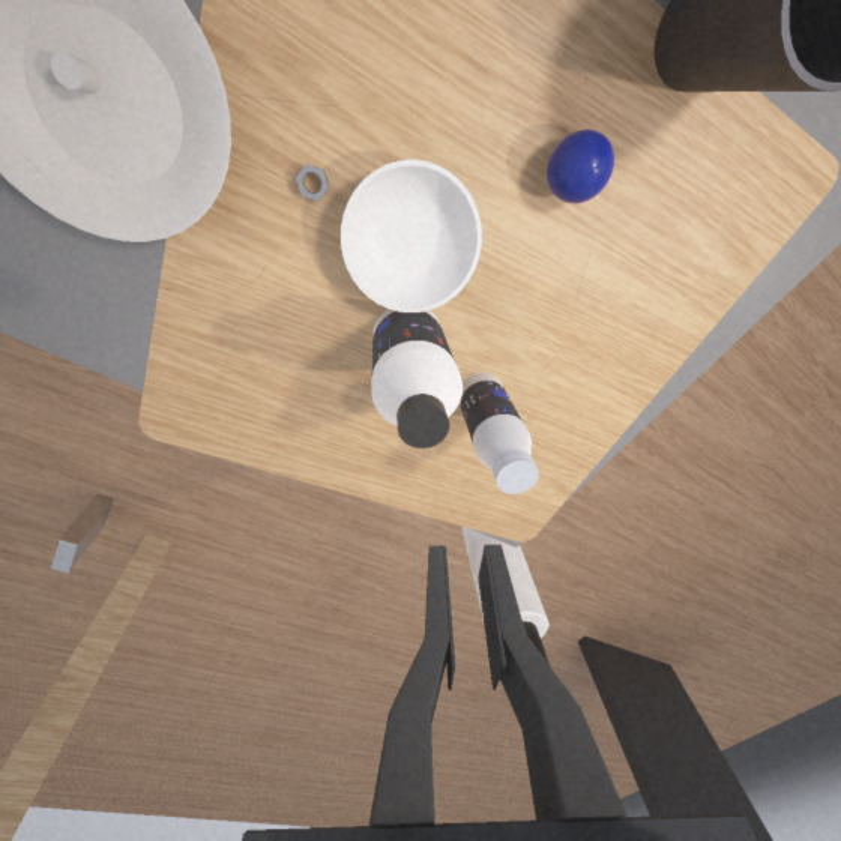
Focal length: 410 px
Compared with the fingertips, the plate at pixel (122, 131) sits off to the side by 19.5 cm to the left.
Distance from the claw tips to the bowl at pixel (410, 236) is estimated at 25.6 cm.
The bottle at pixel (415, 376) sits 13.9 cm from the gripper's fingertips.
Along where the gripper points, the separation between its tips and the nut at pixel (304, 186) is 25.2 cm.
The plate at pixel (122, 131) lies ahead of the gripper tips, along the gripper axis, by 25.5 cm.
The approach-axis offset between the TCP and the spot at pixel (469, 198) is 23.6 cm.
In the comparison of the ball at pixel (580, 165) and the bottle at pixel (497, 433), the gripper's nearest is the bottle.
